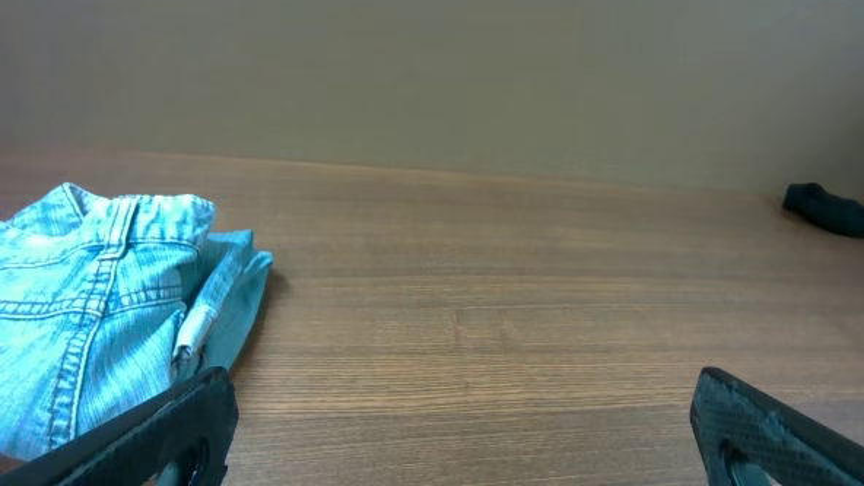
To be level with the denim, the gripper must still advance 14.2 cm.
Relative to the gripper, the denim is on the left.
